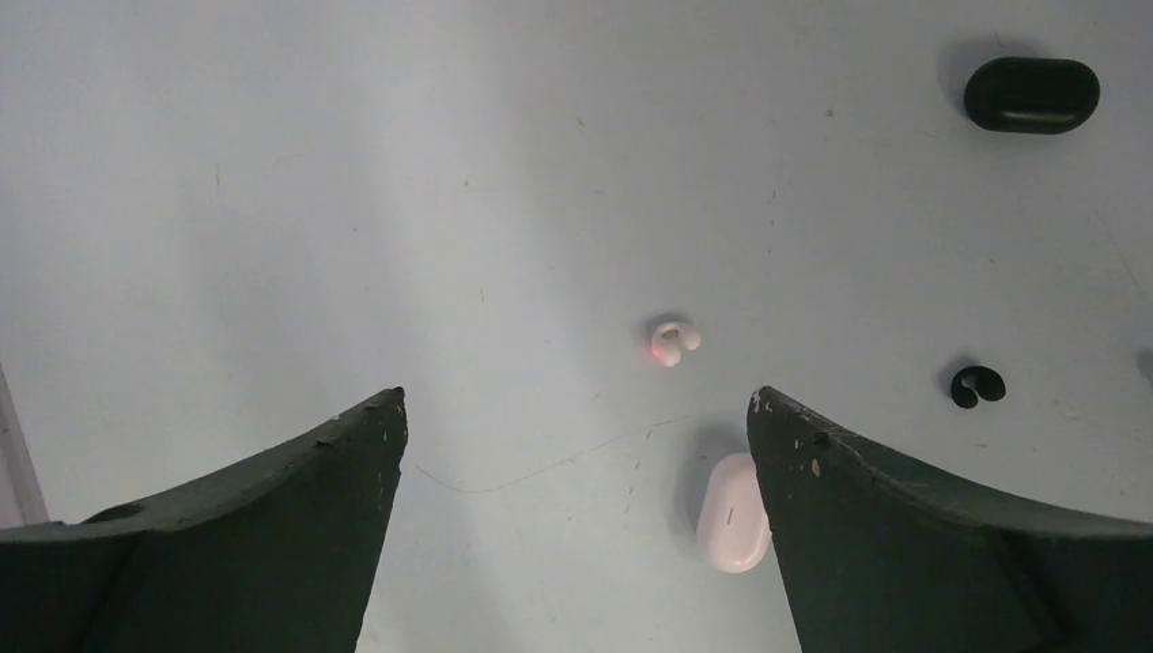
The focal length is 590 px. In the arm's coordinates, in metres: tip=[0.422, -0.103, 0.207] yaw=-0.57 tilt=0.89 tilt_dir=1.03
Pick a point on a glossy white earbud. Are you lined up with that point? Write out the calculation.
Glossy white earbud: at (675, 336)
Going straight down, the gripper lands at: (592, 365)
Gap right in the image ≈ 0.049 m
Gap up in the image ≈ 0.017 m
Image right, in the arm's axes = (cos(yaw), sin(yaw)) = (cos(-0.57), sin(-0.57)) = (0.842, -0.540)
Image up, in the arm's axes = (-sin(yaw), cos(yaw)) = (0.540, 0.842)
Move = gap right × image right + gap up × image up = 0.049 × (0.842, -0.540) + 0.017 × (0.540, 0.842) = (0.050, -0.012) m
New position = tip + move = (0.422, -0.103) + (0.050, -0.012) = (0.472, -0.115) m
Length of the move = √(0.050² + (-0.012)²) = 0.051 m
Lined up (within 0.02 m)? 0.051 ≥ 0.02, so no
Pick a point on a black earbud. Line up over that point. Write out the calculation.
Black earbud: at (978, 381)
Going straight down, the gripper lands at: (592, 365)
Gap right in the image ≈ 0.222 m
Gap up in the image ≈ -0.010 m
Image right, in the arm's axes = (cos(yaw), sin(yaw)) = (cos(-0.57), sin(-0.57)) = (0.842, -0.540)
Image up, in the arm's axes = (-sin(yaw), cos(yaw)) = (0.540, 0.842)
Move = gap right × image right + gap up × image up = 0.222 × (0.842, -0.540) + (-0.010) × (0.540, 0.842) = (0.182, -0.128) m
New position = tip + move = (0.422, -0.103) + (0.182, -0.128) = (0.604, -0.231) m
Length of the move = √(0.182² + (-0.128)²) = 0.223 m
Lined up to begin with (within 0.02 m)? 0.223 ≥ 0.02, so no
